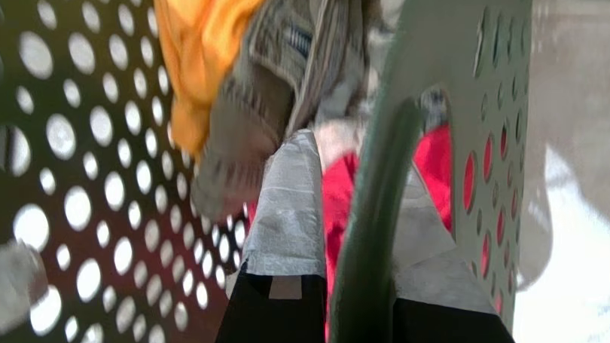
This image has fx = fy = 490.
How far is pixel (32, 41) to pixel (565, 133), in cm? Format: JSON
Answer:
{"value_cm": 46.5}
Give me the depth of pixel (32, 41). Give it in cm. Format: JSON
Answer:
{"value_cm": 18.9}
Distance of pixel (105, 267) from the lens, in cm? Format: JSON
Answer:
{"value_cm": 21.4}
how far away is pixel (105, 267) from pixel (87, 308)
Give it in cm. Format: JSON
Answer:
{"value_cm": 2.0}
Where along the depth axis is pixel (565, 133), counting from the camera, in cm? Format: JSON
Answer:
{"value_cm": 47.9}
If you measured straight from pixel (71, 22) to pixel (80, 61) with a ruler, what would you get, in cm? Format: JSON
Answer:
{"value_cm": 1.7}
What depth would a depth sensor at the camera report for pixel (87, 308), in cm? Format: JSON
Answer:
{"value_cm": 20.2}
